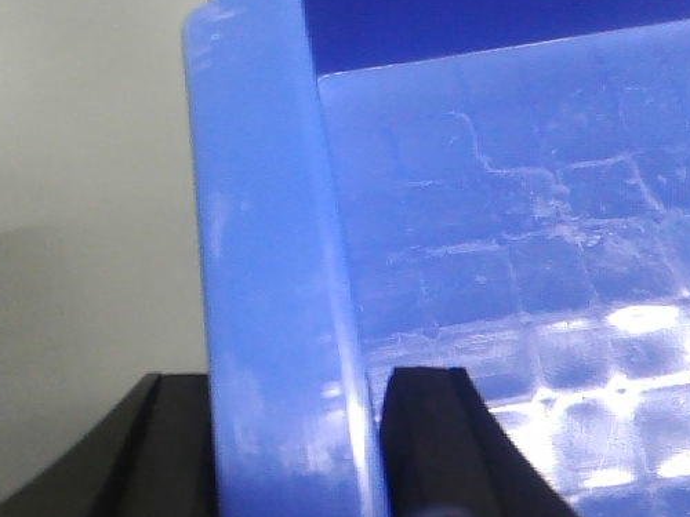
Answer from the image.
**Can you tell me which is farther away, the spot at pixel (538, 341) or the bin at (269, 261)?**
spot at pixel (538, 341)

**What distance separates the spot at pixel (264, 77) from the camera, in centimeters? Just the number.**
10.2

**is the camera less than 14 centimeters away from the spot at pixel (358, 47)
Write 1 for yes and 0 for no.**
0

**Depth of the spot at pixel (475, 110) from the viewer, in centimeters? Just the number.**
28.9

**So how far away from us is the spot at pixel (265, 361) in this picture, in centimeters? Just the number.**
8.7

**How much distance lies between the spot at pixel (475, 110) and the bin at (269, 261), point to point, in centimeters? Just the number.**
21.7

